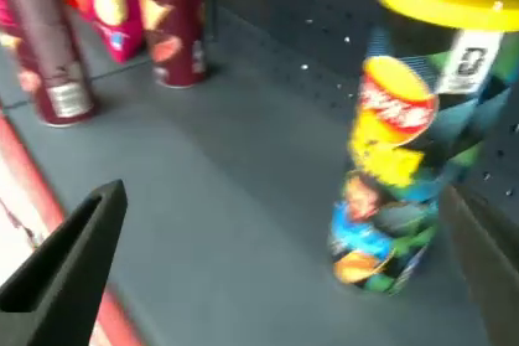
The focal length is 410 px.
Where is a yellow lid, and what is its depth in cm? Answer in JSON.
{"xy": [471, 8], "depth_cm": 14.7}
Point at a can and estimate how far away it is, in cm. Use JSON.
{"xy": [185, 60], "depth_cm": 46.2}
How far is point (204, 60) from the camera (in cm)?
48.2
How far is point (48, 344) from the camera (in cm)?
7.6
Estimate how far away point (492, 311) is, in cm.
9.5
